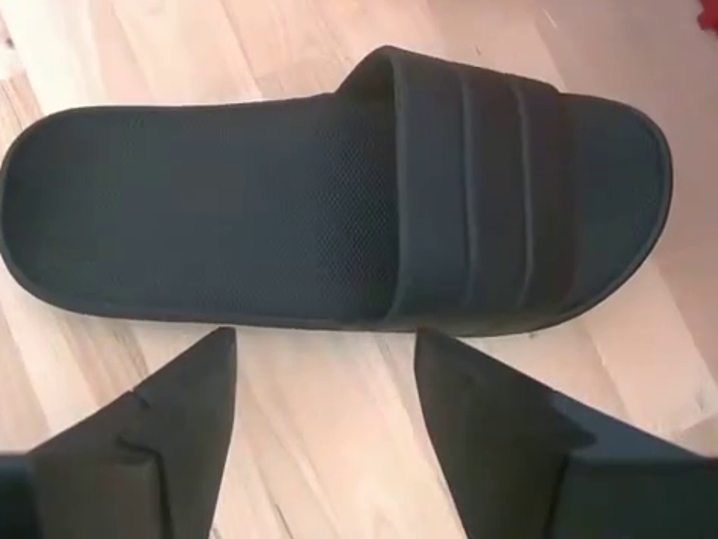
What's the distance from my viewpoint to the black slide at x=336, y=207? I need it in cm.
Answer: 19.0cm from the camera.
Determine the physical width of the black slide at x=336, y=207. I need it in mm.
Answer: 95mm wide.
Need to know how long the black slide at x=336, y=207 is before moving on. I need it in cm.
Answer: around 26.1cm
